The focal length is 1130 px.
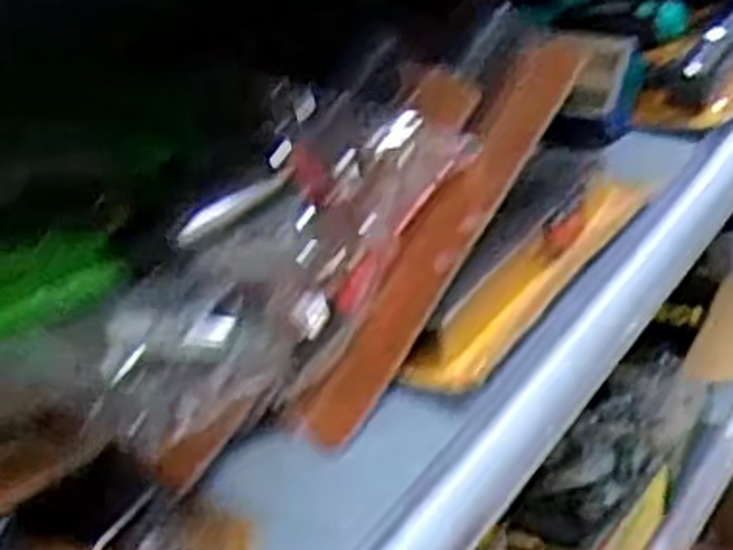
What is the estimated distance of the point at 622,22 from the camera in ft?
2.107

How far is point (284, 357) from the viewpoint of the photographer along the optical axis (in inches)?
15.69

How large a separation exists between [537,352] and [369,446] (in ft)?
0.297

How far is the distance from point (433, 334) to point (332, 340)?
8.3cm

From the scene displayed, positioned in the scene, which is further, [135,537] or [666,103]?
[666,103]

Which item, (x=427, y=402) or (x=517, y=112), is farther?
(x=517, y=112)

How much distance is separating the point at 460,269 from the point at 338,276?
0.368ft

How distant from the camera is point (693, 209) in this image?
591mm

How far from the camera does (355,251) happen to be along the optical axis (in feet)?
1.259

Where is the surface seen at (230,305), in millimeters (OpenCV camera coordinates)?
(-44, 10, 367)

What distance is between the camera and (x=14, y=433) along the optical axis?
0.356 metres

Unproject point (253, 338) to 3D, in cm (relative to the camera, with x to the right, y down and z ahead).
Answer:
(-3.9, 2.2, 39.0)

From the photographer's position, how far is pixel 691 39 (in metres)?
0.646

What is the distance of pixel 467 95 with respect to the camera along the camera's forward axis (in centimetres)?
48.1

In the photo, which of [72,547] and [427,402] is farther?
[427,402]

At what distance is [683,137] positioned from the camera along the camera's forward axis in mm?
621

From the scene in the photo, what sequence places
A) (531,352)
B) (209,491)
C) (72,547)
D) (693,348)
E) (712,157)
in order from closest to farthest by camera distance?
(72,547), (209,491), (531,352), (712,157), (693,348)

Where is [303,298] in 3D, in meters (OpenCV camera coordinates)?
(-0.022, 0.008, 0.388)

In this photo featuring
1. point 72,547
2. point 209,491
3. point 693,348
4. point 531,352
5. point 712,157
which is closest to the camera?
point 72,547

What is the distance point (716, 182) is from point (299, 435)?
28.6 centimetres

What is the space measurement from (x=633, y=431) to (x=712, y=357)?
0.078 meters

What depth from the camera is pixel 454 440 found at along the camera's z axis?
443mm

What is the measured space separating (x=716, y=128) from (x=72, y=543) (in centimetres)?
41.2
